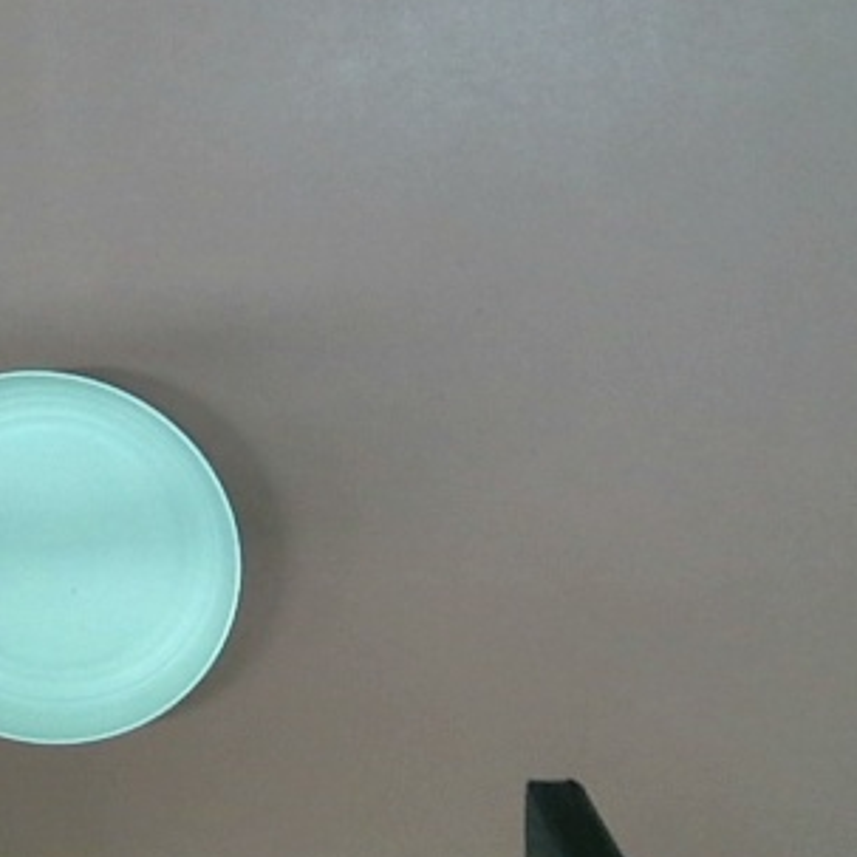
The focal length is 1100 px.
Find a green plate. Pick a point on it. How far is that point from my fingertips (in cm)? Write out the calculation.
Where the fingertips would meet: at (203, 802), depth ≈ 16.4 cm
Green plate: at (46, 561), depth ≈ 64.1 cm
Forward = object depth - fingertip depth = 64.1 - 16.4 = 47.7 cm
Right of the fingertips ≈ -12.3 cm
Down from the fingertips ≈ 3.3 cm
Total distance = √(forward² + right² + down²) = √(47.7² + (-12.3)² + 3.3²) = 49.4 cm
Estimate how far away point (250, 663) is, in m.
0.660
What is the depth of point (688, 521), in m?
0.632
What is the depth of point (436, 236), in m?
0.602
